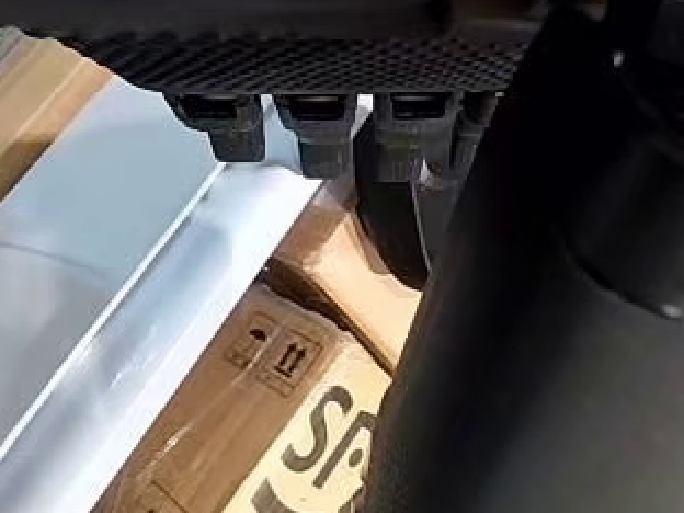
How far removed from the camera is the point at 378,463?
0.09 meters

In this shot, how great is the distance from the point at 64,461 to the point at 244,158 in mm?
106

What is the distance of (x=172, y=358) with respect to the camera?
20.7 centimetres

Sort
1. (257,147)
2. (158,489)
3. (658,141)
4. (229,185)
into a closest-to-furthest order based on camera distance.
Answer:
(658,141) → (257,147) → (229,185) → (158,489)

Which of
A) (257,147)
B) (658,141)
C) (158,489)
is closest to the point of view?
(658,141)

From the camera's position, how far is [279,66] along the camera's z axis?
8.9 centimetres

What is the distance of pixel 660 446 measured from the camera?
62mm

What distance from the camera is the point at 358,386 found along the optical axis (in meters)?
0.32

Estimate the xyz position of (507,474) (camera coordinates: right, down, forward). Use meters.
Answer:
(0.017, 0.022, 0.068)

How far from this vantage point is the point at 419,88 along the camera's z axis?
9.6cm

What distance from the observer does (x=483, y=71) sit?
89mm

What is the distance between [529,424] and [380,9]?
4.3cm

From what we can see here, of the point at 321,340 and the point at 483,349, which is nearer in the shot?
the point at 483,349

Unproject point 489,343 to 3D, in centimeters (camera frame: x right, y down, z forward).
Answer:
(1.5, 0.9, 6.5)

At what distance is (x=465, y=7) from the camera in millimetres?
60

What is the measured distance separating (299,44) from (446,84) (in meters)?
0.03

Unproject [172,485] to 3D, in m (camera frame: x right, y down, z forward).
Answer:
(-0.076, 0.104, 0.311)

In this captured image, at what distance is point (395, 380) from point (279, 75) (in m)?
0.04

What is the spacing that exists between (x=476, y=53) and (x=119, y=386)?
162 mm

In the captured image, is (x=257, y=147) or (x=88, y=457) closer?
(x=257, y=147)

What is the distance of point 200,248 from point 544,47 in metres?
0.17

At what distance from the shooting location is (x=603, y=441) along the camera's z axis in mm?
63

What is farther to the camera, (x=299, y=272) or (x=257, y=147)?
(x=299, y=272)
